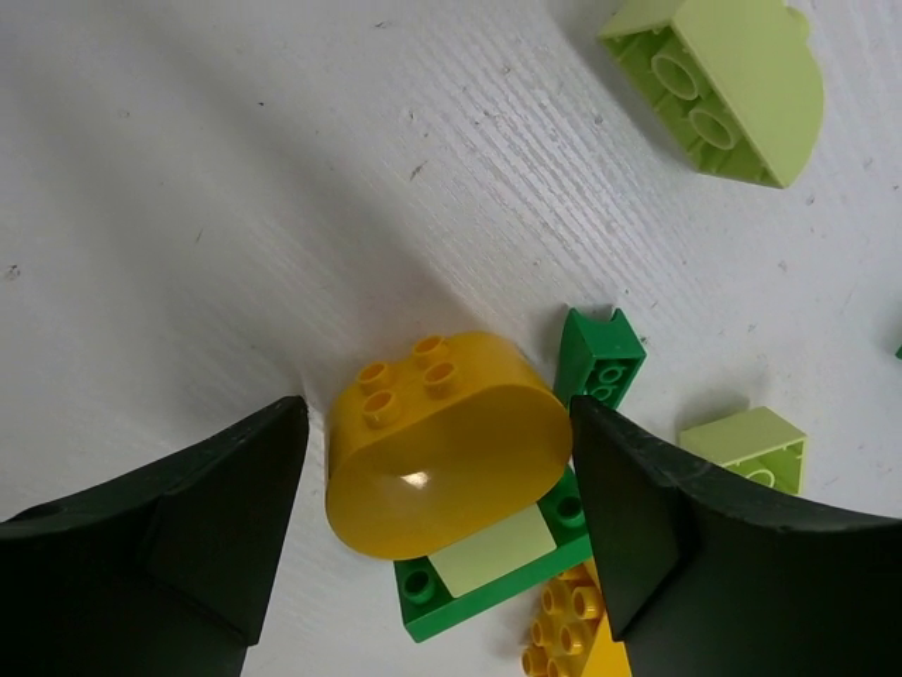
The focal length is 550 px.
If a robot sorting these two by position mixed up its rule and ordered them left-to-right instead of right-to-left, which comes first, the yellow-orange lego at column 448, row 437 or the pale lime green lego at column 725, row 69?
a) the pale lime green lego
b) the yellow-orange lego
Answer: b
After rotating the frame by 180°, which direction from the pale lime green lego at column 725, row 69, right or left, would you look to find the yellow-orange lego at column 448, row 437?
a) left
b) right
Answer: b
